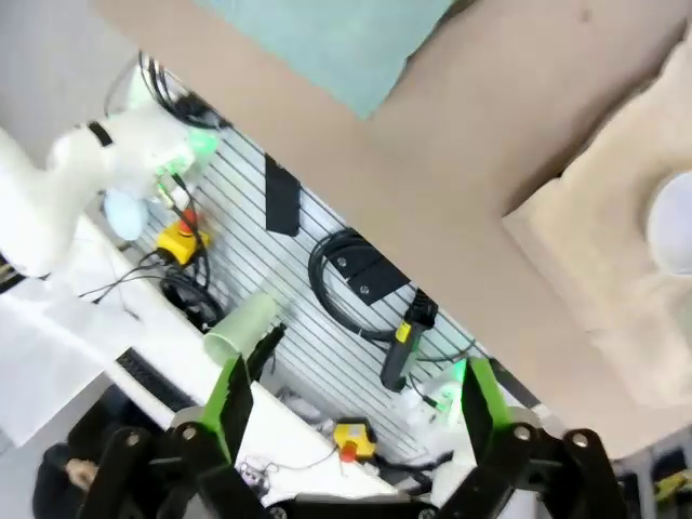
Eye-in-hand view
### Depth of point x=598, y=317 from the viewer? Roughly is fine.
It's roughly 41 cm from the lens.

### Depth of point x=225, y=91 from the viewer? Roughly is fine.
It's roughly 43 cm from the lens.

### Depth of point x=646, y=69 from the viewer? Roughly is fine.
It's roughly 27 cm from the lens.

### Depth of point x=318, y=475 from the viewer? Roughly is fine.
It's roughly 93 cm from the lens.

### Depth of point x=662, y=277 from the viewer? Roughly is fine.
It's roughly 35 cm from the lens.

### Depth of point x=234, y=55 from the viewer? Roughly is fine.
It's roughly 41 cm from the lens.

